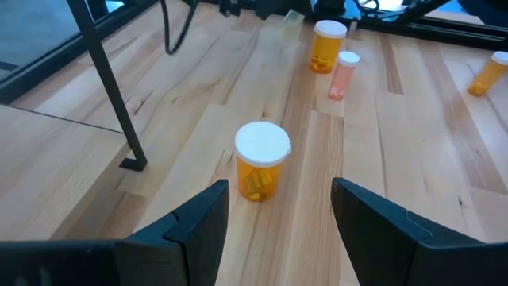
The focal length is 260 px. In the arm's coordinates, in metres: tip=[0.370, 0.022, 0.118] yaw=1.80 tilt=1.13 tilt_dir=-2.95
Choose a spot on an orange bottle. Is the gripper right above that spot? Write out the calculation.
Orange bottle: at (259, 161)
Going straight down, the gripper lands at: (256, 283)
Gap right in the picture ≈ -0.004 m
Gap up in the picture ≈ 0.067 m
Picture right, in the arm's axes = (cos(yaw), sin(yaw)) = (cos(1.80), sin(1.80)) = (-0.227, 0.974)
Picture up, in the arm's axes = (-sin(yaw), cos(yaw)) = (-0.974, -0.227)
Move = gap right × picture right + gap up × picture up = -0.004 × (-0.227, 0.974) + 0.067 × (-0.974, -0.227) = (-0.064, -0.019) m
New position = tip + move = (0.370, 0.022) + (-0.064, -0.019) = (0.306, 0.003) m
Length of the move = √((-0.064)² + (-0.019)²) = 0.067 m
Lined up (within 0.02 m)? 0.067 ≥ 0.02, so no
